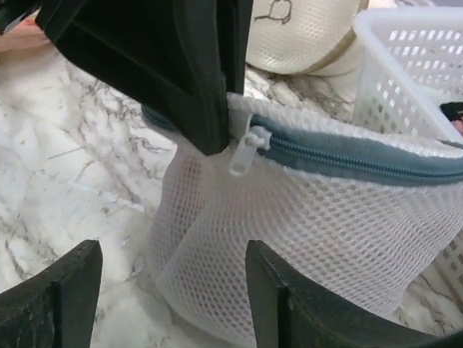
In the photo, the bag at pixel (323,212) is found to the right of the gripper.
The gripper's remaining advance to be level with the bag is 1.9 centimetres.
